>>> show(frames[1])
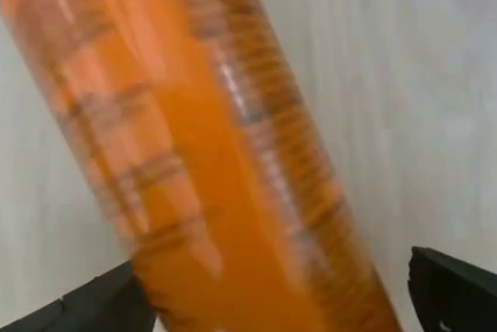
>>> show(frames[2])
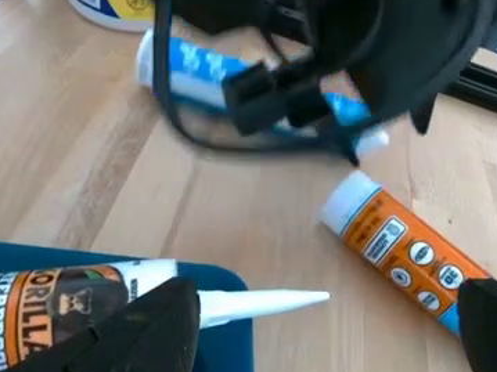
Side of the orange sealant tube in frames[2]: right.
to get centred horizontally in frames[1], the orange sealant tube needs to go right.
